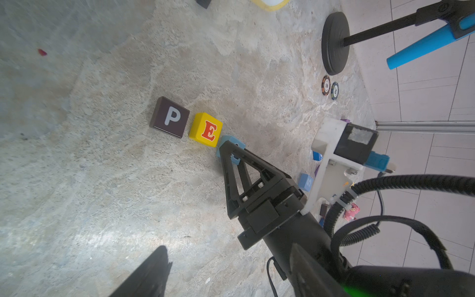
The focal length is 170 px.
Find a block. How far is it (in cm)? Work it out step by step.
Pixel: (206, 127)
Opposite edges: (192, 124), (220, 133)
Apparent size = √((220 - 192)² + (133 - 124)²) = 29 px
Real size ≈ 3.2 cm
Depth = focal length · real size / apparent size = 170 · 3.2 / 29 = 18.8 cm
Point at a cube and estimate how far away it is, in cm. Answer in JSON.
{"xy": [305, 181], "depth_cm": 35.6}
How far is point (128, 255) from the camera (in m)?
0.17
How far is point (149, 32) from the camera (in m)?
0.15
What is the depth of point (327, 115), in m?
0.41
